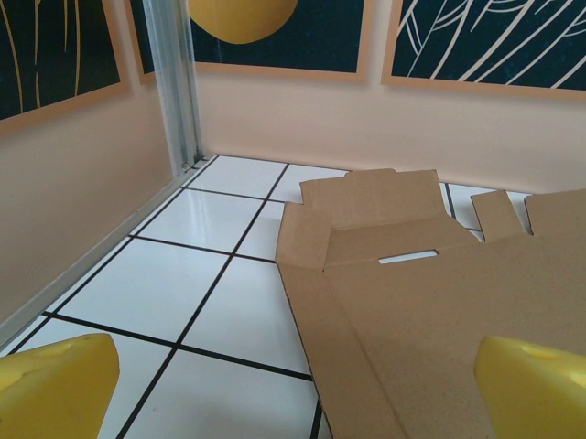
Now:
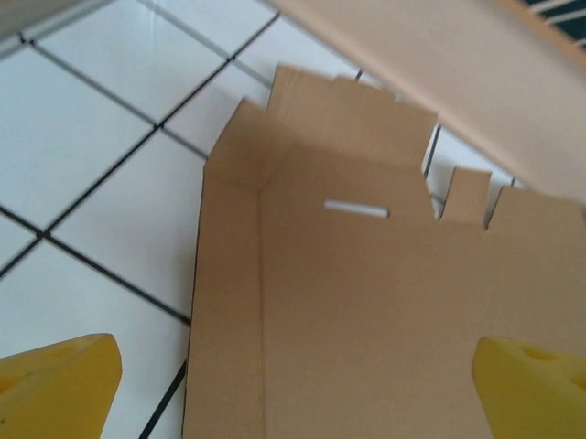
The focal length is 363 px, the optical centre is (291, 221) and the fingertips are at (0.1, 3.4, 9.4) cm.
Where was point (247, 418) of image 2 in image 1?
[391, 435]
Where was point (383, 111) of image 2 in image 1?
[391, 182]
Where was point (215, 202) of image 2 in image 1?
[293, 281]
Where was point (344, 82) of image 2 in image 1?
[353, 174]
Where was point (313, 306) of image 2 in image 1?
[407, 335]
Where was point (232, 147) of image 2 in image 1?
[290, 240]
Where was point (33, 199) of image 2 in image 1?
[162, 326]
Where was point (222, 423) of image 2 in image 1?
out of view
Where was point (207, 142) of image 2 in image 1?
[269, 252]
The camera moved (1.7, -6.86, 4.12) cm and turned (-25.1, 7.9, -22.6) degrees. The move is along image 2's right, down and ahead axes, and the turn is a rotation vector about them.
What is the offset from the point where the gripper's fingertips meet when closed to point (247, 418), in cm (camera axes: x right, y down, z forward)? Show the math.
In image 1: (391, 435)
Lens distortion: small
Without the rotation = (391, 435) rotated by (25.1, -7.9, 22.6) degrees = (282, 266)
Shift in y = 266 - 418 = -152 px
Pixels from centre = 266 - 221 = 45 px
Depth = (focal length * move down - pixels from centre * move ahead) / shift = (363 * (-6.86) - 45 * 4.12) / (-152) = (-2490.18 - 185.4) / (-152) = -2675.58 / (-152) = 17.6 cm
Right of the camera = (x - centre x) * depth / focal length = (247 - 291) * 17.6 / 363 = -2.1 cm
Down from the camera = (y - centre y) * depth / focal length = (418 - 221) * 17.6 / 363 = 9.6 cm
From the fingertips = (right, down, depth) - fingertips = (-2.1, 9.6, 17.6) - (0.1, 3.4, 9.4) = (-2.2, 6.2, 8.2) cm
Between the fingers? no
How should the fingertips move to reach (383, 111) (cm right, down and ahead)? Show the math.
In image 1: (391, 182)
Lens distortion: small
Without the rotation = (391, 182) rotated by (25.1, -7.9, 22.6) degrees = (390, 49)
Shift in y = 49 - 111 = -62 px
Pixels from centre = 49 - 221 = -172 px
Depth = (focal length * move down - pixels from centre * move ahead) / shift = (363 * (-6.86) - (-172) * 4.12) / (-62) = (-2490.18 - (-708.64)) / (-62) = -1781.54 / (-62) = 28.7 cm
Right of the camera = (x - centre x) * depth / focal length = (383 - 291) * 28.7 / 363 = 7.3 cm
Down from the camera = (y - centre y) * depth / focal length = (111 - 221) * 28.7 / 363 = -8.7 cm
From the fingertips = (right, down, depth) - fingertips = (7.3, -8.7, 28.7) - (0.1, 3.4, 9.4) = (7.2, -12.1, 19.3) cm
Between the fingers? no
